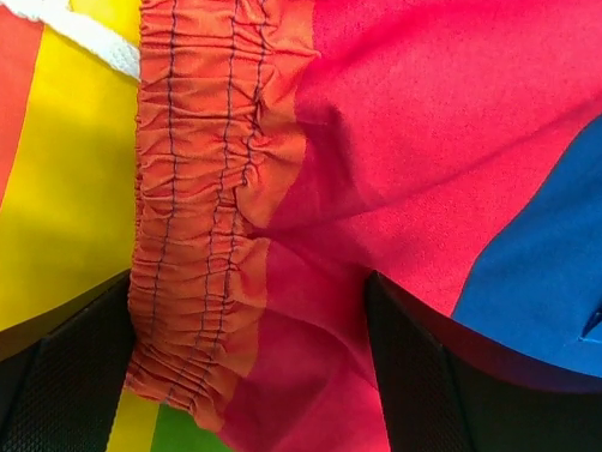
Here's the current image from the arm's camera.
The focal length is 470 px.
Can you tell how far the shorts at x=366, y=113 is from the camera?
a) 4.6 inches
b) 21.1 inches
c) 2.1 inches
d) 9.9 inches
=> a) 4.6 inches
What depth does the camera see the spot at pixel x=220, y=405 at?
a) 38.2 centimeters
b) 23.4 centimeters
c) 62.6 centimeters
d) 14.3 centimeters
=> d) 14.3 centimeters
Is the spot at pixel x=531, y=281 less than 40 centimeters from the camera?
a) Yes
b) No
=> a) Yes
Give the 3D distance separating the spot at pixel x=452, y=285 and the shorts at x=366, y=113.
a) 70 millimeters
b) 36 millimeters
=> a) 70 millimeters
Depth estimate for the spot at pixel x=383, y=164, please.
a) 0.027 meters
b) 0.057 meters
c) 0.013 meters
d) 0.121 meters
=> d) 0.121 meters
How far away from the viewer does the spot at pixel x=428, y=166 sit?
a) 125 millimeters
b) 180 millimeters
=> a) 125 millimeters
